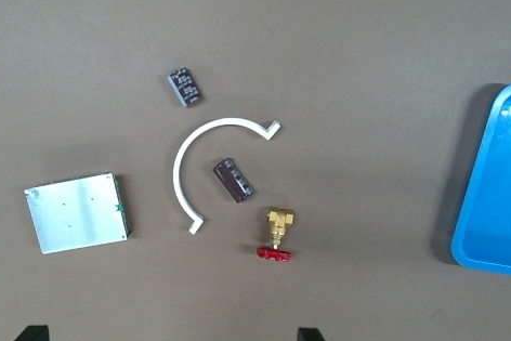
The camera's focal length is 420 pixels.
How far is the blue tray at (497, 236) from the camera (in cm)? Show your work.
Physical span ≈ 24.7 cm
Edge pixels: (496, 96), (496, 272)
Apparent span = 272 - 96 = 176 px
Depth = focal length · physical span / apparent span = 420 · 24.7 / 176 = 58.9 cm
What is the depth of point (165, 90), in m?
0.59
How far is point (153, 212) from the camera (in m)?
0.63
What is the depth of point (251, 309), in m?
0.66
